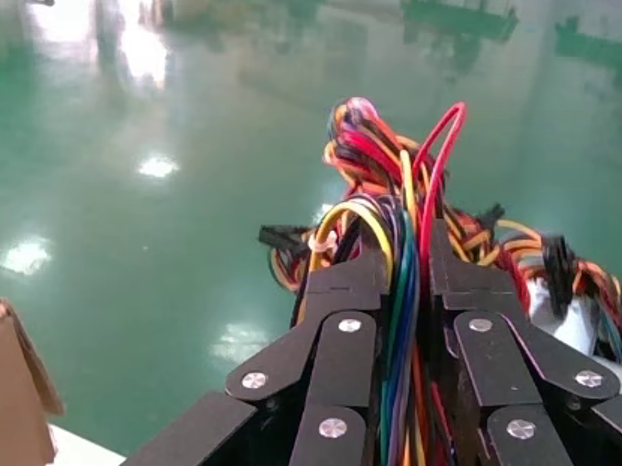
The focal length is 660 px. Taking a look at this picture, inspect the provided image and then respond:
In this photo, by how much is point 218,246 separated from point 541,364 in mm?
1999

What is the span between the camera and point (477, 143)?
9.975 feet

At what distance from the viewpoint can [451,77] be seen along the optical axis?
3.60m

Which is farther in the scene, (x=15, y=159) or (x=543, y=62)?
(x=543, y=62)

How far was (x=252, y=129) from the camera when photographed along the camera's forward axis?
9.091 feet

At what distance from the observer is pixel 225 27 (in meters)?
3.79

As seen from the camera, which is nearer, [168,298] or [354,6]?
[168,298]

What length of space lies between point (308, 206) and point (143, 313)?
74.8 centimetres

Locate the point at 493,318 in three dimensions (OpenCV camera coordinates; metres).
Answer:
(0.032, 0.015, 0.112)

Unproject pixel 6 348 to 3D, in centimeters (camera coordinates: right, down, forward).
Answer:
(-19.0, 7.2, 42.5)

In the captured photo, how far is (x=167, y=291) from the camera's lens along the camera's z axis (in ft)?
6.21

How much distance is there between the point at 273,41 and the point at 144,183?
1.65 metres

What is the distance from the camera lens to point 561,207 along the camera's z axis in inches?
103.60

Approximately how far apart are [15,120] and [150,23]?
1.33m

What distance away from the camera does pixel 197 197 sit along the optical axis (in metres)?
2.31

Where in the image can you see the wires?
(403, 316)

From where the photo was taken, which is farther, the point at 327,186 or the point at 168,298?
the point at 327,186

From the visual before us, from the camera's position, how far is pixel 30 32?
350.6cm
